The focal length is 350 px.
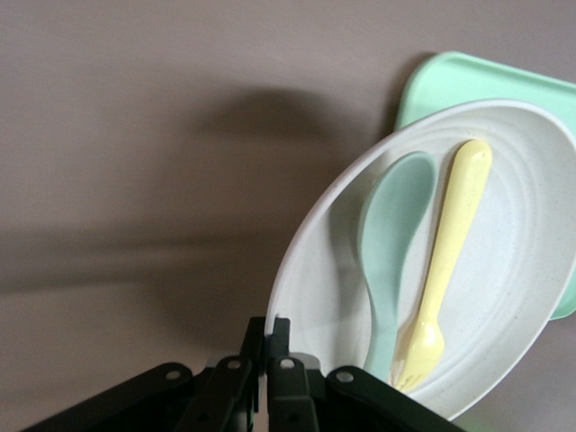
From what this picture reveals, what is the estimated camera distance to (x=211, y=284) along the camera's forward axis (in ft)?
0.79

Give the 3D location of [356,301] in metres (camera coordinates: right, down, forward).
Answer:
(0.034, 0.043, 0.181)

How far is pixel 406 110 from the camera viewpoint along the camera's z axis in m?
0.24

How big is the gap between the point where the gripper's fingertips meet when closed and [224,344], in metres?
0.11

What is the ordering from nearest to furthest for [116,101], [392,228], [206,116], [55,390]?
[392,228]
[116,101]
[206,116]
[55,390]

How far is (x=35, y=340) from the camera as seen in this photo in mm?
206

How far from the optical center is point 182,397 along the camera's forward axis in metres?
0.11

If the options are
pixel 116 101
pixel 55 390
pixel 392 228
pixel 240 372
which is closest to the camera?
pixel 240 372

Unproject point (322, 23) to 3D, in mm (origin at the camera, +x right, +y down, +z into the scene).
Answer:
(19, -116, 205)

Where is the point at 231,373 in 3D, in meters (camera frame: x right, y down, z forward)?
(-0.019, 0.050, 0.113)

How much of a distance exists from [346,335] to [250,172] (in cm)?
11.3

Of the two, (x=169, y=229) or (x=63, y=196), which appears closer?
(x=63, y=196)

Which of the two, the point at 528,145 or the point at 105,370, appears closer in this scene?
the point at 528,145

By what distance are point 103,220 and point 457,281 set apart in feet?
0.69

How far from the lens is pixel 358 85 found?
22.9 centimetres

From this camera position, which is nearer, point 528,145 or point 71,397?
point 528,145

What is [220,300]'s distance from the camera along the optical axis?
0.810 ft

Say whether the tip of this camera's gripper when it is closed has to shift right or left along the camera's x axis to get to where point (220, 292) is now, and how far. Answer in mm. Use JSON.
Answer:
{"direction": "left", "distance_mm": 39}

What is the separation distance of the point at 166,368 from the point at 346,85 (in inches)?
7.56

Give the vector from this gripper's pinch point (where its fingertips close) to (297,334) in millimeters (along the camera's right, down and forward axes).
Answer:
(14, -7, 5)

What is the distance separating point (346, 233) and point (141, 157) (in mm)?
120

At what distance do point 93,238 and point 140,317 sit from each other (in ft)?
0.20

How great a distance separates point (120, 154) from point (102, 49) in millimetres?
52

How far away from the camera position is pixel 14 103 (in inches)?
6.41

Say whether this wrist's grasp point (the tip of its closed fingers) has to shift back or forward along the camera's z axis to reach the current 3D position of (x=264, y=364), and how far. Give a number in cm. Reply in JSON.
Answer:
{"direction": "back", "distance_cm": 2.4}

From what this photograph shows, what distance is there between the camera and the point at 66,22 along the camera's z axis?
16.0 centimetres

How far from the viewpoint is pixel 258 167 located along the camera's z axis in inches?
8.77
